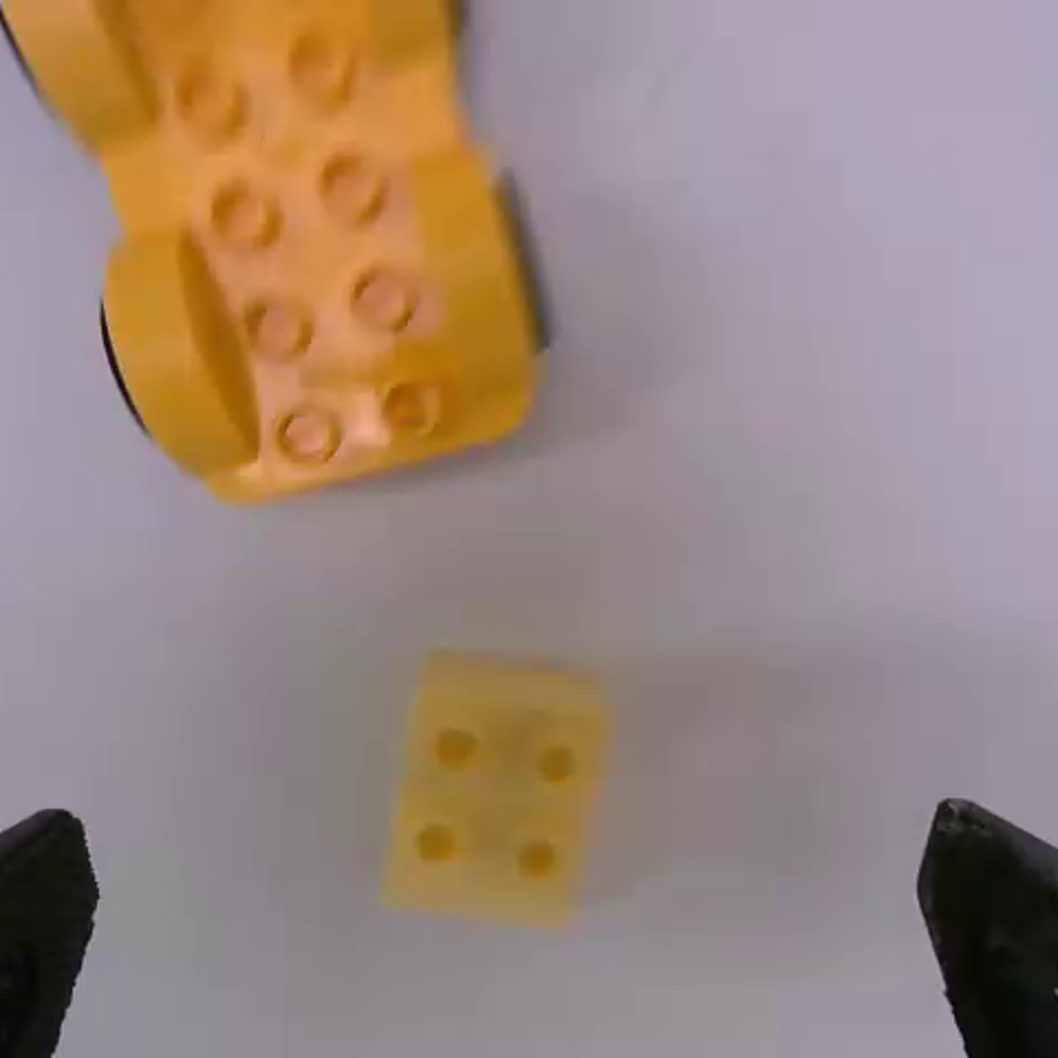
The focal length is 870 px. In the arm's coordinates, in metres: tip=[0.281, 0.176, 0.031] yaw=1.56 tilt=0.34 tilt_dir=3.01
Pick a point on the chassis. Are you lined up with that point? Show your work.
Chassis: at (296, 287)
Spot straight below the gripper: (493, 717)
Offset right in the picture ≈ -0.028 m
Offset up in the picture ≈ 0.068 m
Picture right, in the arm's axes = (cos(yaw), sin(yaw)) = (cos(1.56), sin(1.56)) = (0.011, 1.000)
Picture up, in the arm's axes = (-sin(yaw), cos(yaw)) = (-1.000, 0.011)
Move = offset right × picture right + offset up × picture up = -0.028 × (0.011, 1.000) + 0.068 × (-1.000, 0.011) = (-0.068, -0.027) m
Target = tip + move = (0.281, 0.176) + (-0.068, -0.027) = (0.213, 0.149) m
Distance to move = √((-0.068)² + (-0.027)²) = 0.073 m
Lined up (within 0.02 m)? 0.073 ≥ 0.02, so no
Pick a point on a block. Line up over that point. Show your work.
Block: at (492, 790)
Spot straight below the gripper: (493, 717)
Offset right in the picture ≈ -0.001 m
Offset up in the picture ≈ -0.013 m
Picture right, in the arm's axes = (cos(yaw), sin(yaw)) = (cos(1.56), sin(1.56)) = (0.011, 1.000)
Picture up, in the arm's axes = (-sin(yaw), cos(yaw)) = (-1.000, 0.011)
Move = offset right × picture right + offset up × picture up = -0.001 × (0.011, 1.000) + (-0.013) × (-1.000, 0.011) = (0.013, -0.001) m
Target = tip + move = (0.281, 0.176) + (0.013, -0.001) = (0.294, 0.175) m
Distance to move = √(0.013² + (-0.001)²) = 0.013 m
Lined up to begin with (within 0.02 m)? 0.013 < 0.02, so yes
